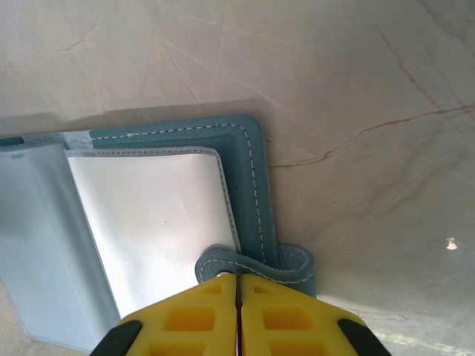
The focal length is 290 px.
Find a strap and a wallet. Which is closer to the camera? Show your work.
Strap: at (295, 274), depth ≈ 8.5 cm
Wallet: at (124, 216), depth ≈ 10.6 cm
Depths: 8.5 < 10.6
Answer: strap
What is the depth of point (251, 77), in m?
0.077
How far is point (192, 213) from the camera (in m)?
0.094
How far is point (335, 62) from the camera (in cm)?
6.8
